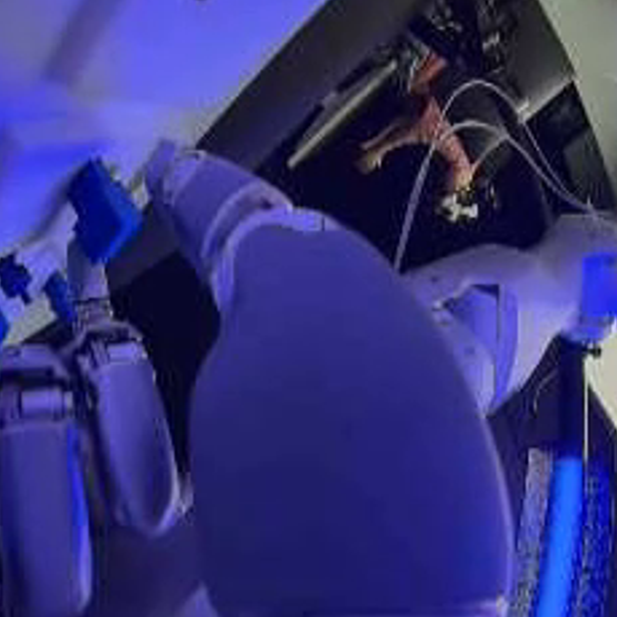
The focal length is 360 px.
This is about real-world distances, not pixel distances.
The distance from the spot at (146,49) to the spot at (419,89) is 159.9 cm.
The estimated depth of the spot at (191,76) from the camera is 12.6 cm.
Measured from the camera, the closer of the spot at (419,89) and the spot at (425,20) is the spot at (425,20).
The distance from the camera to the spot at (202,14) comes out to 9.5 cm.
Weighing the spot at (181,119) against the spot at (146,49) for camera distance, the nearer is the spot at (146,49).
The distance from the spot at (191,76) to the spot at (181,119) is 3.1 cm.
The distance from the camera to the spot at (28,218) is 9.9 cm.
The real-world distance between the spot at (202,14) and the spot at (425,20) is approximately 55.2 cm.
